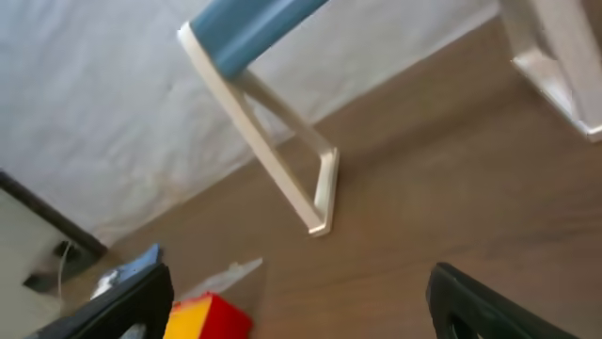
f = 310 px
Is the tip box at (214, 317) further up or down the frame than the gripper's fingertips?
Down.
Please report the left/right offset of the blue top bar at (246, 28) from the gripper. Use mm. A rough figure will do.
57 mm left.
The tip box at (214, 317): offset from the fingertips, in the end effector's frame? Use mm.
92 mm left; 218 mm down; 138 mm forward.
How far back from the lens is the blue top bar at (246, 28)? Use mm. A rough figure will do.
307 mm.
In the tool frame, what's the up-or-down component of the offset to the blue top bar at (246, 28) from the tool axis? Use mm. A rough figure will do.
54 mm up.
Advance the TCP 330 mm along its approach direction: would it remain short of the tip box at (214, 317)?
No.
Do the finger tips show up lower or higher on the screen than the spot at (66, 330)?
Higher.
